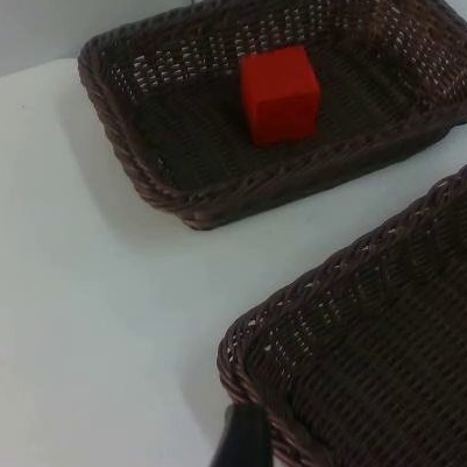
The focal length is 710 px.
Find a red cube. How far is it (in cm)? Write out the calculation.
Position in the image: (280, 86)
Edge pixels: (272, 51), (291, 140)
Size in the image = sqrt((291 - 272)^2 + (140 - 51)^2) = 91 px
Physical size: about 6.9 cm
Depth = focal length * physical size / size in the image = 710 * 6.9 / 91 = 53.8 cm
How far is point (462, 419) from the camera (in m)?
0.444
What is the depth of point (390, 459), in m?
0.430
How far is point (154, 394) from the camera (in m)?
0.471
